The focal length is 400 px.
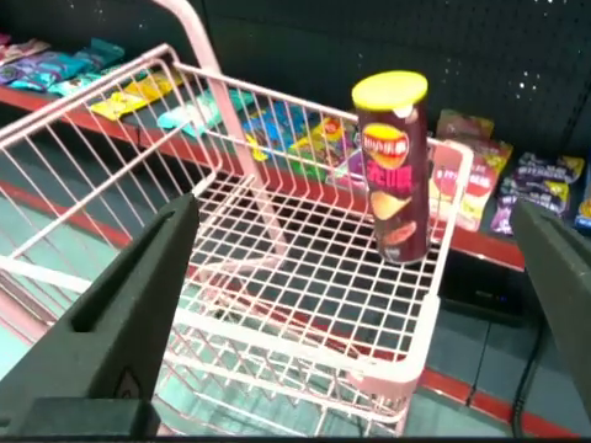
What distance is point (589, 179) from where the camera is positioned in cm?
66.2

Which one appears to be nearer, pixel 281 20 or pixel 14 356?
pixel 281 20

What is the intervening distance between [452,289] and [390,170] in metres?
0.688

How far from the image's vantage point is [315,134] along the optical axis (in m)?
0.837

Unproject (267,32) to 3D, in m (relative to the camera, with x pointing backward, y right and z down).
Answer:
(-0.934, -0.062, -0.437)

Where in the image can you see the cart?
(289,265)

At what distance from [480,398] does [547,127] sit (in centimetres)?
58.9

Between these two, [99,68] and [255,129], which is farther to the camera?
[99,68]

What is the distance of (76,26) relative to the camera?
1.321 metres

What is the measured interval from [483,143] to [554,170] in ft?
0.470

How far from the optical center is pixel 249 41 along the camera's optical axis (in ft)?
3.191

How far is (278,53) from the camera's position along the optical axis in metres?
0.952

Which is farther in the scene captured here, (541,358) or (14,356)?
(14,356)

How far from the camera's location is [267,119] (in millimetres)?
890

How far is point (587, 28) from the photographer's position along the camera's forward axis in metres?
0.627

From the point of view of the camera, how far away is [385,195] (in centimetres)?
41.4

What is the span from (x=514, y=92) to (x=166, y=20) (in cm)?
89.7

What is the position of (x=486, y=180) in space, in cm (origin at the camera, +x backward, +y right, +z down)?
(-67.8, 33.8, -7.3)
